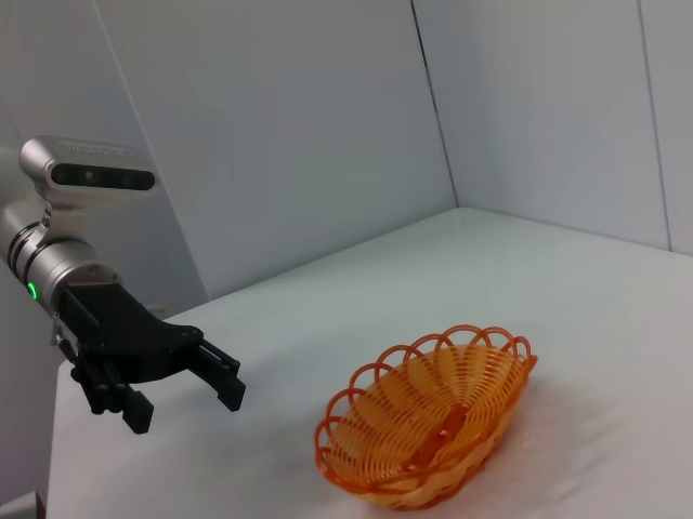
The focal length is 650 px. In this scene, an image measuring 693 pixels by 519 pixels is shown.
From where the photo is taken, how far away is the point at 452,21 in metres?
0.81

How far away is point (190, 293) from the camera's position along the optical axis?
131.1cm

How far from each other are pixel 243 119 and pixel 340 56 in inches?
6.09

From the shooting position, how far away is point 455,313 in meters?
0.64

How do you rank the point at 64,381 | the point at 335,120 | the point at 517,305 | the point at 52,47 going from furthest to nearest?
the point at 52,47
the point at 335,120
the point at 64,381
the point at 517,305

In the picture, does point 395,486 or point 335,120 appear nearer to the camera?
point 395,486

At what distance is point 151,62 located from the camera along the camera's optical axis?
0.80 m

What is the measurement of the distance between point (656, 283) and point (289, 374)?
339 millimetres

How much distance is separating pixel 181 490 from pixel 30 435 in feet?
3.14

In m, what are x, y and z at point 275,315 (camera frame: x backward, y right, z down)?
(-0.770, -0.091, 0.063)

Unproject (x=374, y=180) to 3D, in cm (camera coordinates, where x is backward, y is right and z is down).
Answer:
(-93.5, 3.0, -11.7)

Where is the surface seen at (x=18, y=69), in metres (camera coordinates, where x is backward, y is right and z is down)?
(-1.113, -0.562, -0.323)

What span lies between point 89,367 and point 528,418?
0.970 feet

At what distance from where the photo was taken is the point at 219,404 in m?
0.59

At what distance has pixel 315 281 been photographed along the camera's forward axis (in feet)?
2.77

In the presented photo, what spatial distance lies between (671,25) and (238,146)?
52.2 centimetres

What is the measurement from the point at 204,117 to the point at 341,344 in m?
0.37

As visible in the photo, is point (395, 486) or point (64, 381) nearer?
point (395, 486)

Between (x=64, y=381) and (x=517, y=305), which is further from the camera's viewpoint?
(x=64, y=381)

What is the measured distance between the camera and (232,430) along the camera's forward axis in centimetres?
54.4

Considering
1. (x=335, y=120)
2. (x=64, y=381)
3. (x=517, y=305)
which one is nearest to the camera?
(x=517, y=305)

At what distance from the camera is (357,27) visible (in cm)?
86.9

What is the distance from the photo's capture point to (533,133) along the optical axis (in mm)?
755
